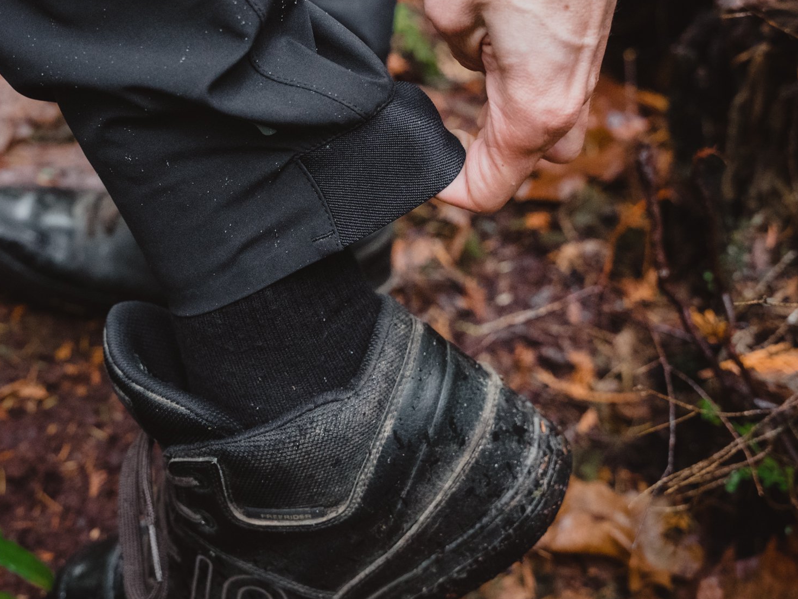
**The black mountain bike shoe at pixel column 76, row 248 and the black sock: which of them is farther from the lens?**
black mountain bike shoe

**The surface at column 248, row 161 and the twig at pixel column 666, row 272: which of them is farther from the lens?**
twig at pixel column 666, row 272

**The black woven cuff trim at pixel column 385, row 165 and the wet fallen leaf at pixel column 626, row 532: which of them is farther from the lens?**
wet fallen leaf

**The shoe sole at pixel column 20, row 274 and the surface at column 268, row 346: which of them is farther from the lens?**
shoe sole at pixel column 20, row 274

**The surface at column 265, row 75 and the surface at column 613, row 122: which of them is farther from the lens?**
surface at column 613, row 122

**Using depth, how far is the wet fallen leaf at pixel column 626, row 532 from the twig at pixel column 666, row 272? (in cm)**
14.4

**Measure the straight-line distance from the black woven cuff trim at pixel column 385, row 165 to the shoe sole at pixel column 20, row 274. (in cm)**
29.1

